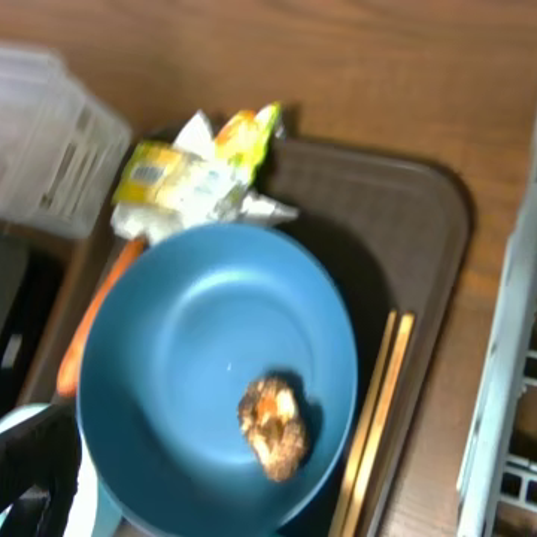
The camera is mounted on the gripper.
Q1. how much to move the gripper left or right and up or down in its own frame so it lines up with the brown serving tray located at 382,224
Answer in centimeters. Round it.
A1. The alignment correction needed for the brown serving tray located at 382,224 in the end effector's frame is 4 centimeters to the right and 5 centimeters down.

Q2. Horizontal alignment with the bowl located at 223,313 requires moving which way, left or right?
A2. Left, as far as I can tell.

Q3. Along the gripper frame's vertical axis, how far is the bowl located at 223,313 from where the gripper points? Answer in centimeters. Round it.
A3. The up/down move of the end effector in its own frame that lines it up with the bowl located at 223,313 is 11 centimeters down.

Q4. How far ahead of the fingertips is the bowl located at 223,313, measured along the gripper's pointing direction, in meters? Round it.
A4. Estimated 0.25 meters.

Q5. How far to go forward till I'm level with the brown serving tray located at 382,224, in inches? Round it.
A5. Still 10 inches.

